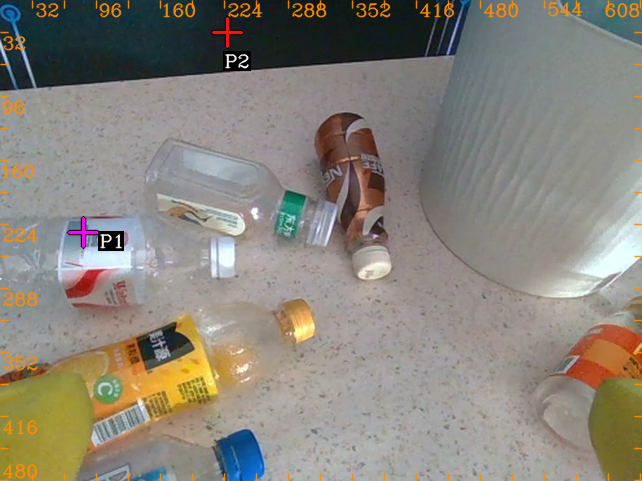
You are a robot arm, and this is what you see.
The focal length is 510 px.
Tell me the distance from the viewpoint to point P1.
Around 36.4 centimeters.
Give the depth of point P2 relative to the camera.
Around 58.3 centimeters.
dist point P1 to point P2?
Around 32.9 centimeters.
